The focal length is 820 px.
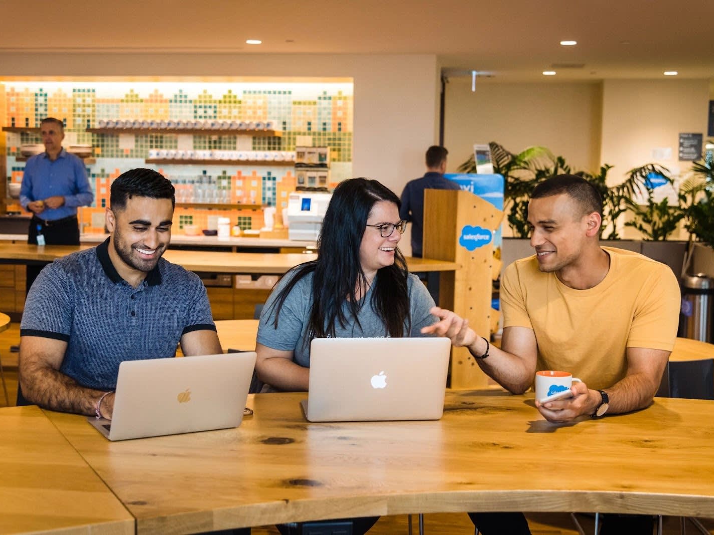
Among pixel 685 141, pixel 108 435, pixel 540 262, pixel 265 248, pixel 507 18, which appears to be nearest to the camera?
pixel 108 435

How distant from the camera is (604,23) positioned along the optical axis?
687 cm

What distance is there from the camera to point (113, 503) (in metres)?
1.54

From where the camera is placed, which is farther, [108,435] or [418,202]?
[418,202]

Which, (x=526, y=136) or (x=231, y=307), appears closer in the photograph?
(x=231, y=307)

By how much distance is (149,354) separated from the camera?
257 centimetres

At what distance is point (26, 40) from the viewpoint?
800cm

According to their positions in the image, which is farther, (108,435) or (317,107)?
(317,107)

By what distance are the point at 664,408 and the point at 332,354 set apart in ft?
3.39

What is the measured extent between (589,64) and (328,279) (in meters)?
7.60

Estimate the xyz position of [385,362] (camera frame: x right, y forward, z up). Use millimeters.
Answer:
(68, 1981, -230)

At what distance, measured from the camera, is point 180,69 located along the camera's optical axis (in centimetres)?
866

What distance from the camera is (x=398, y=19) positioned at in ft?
21.9

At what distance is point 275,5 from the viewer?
619cm

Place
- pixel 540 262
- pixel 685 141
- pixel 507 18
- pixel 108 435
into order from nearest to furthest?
pixel 108 435 → pixel 540 262 → pixel 507 18 → pixel 685 141

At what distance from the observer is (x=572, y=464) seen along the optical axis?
6.00ft

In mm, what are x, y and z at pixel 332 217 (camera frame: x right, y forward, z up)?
(-79, 2627, 161)

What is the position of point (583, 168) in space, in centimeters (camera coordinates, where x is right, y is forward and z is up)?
(309, 1119, 135)

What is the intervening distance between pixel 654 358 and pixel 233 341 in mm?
1694

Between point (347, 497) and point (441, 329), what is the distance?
664mm

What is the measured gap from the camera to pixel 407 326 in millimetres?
2699

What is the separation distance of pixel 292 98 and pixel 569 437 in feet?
24.9

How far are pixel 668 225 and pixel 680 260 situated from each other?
0.42m
